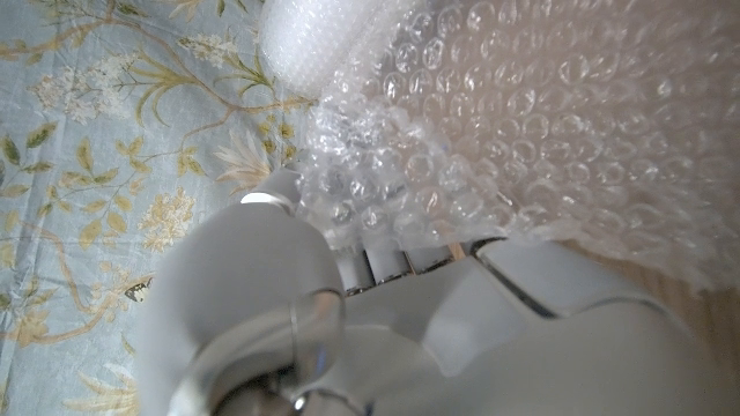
### Which has the larger distance to the camera, pixel column 132, row 151 or pixel column 118, row 344?
In this photo, of pixel column 132, row 151 and pixel column 118, row 344, the more distant one is pixel column 132, row 151.

### Ranking pixel column 109, row 90 and pixel column 212, row 39 by distance from the camera, which comes out farther?
When pixel column 109, row 90 and pixel column 212, row 39 are compared by camera distance, the farther is pixel column 212, row 39.

### Next, the distance between pixel column 148, row 188 and pixel column 109, row 90.
A straight line from pixel column 148, row 188 to pixel column 109, row 90 would be 17.2 cm long.

### Pixel column 132, row 151 is how far from pixel column 222, row 142?
Pixel column 222, row 142 and pixel column 132, row 151 are 13.3 cm apart.

### Distance of pixel column 228, row 185 from the lens?
Pixel column 228, row 185 is at a depth of 45.5 cm.

